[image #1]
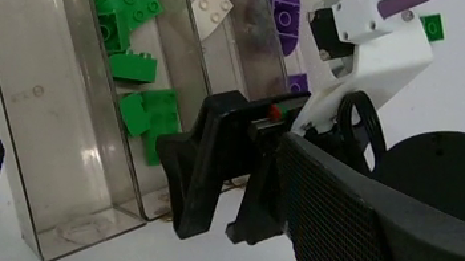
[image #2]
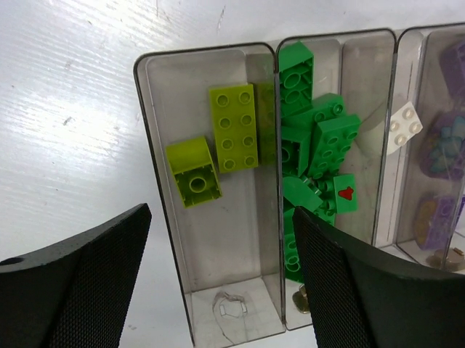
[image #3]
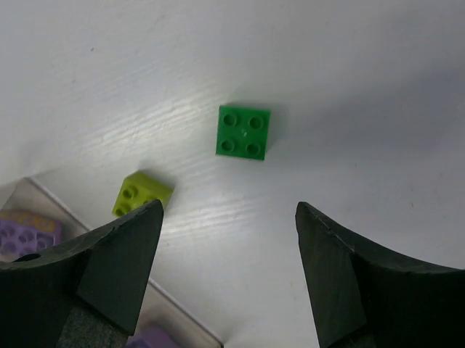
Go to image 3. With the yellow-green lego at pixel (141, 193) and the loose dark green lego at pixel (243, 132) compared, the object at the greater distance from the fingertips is the yellow-green lego.
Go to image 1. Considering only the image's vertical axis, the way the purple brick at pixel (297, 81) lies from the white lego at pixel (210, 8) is down.
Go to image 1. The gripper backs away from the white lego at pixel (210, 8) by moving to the left.
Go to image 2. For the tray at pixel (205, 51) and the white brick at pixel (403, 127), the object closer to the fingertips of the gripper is the tray.
